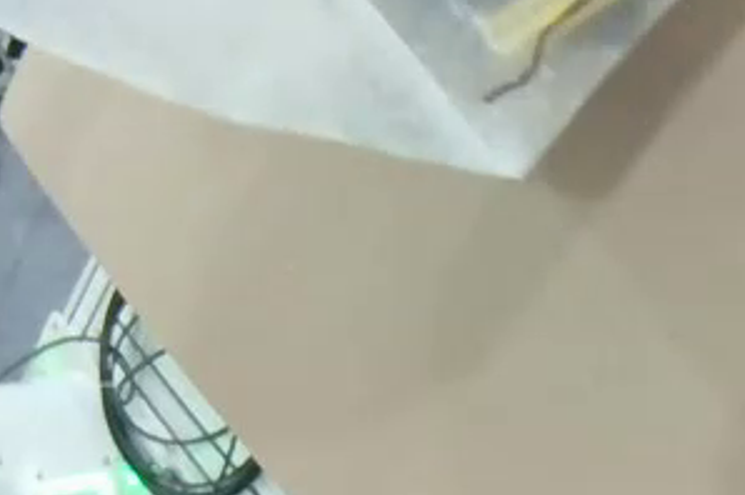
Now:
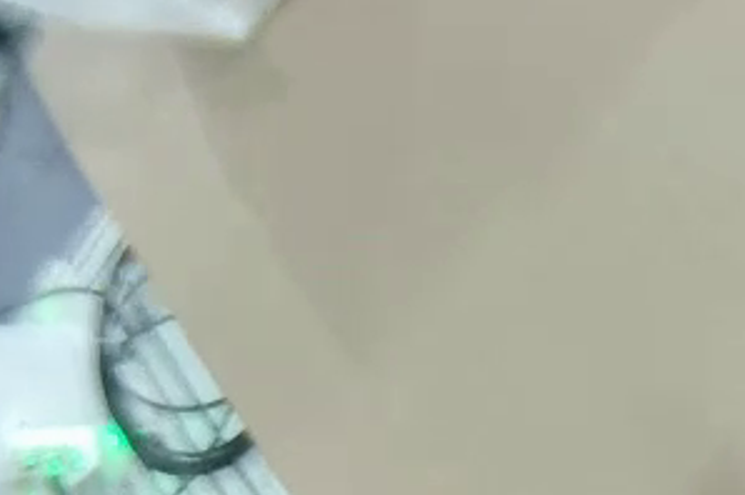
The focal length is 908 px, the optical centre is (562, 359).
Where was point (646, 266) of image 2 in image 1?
[610, 239]
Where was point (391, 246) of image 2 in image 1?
[363, 254]
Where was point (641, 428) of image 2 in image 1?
[625, 400]
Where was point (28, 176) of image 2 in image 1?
[23, 234]
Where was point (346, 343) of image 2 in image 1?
[332, 355]
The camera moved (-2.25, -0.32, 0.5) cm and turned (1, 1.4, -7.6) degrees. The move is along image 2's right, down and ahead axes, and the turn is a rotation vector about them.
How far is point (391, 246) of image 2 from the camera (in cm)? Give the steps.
In image 1: (363, 254)
Lens distortion: small
Without the rotation = (363, 254) rotated by (-1, -1.4, 7.6) degrees = (355, 243)
Disparity in x = 355 - 391 = -36 px
Pixels from centre = 355 - 562 = -207 px
Depth = (focal length × move right - pixels from centre × move ahead) / disparity = (908 × (-2.25) - (-207) × 0.5) / (-36) = (-2043 - (-103.5)) / (-36) = -1939.5 / (-36) = 53.9 cm
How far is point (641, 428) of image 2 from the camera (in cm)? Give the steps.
In image 1: (625, 400)
Lens distortion: small
Without the rotation = (625, 400) rotated by (-1, -1.4, 7.6) degrees = (596, 422)
Disparity in x = 596 - 641 = -45 px
Pixels from centre = 596 - 562 = 34 px
Depth = (focal length × move right - pixels from centre × move ahead) / disparity = (908 × (-2.25) - 34 × 0.5) / (-45) = (-2043 - 17) / (-45) = -2060 / (-45) = 45.8 cm
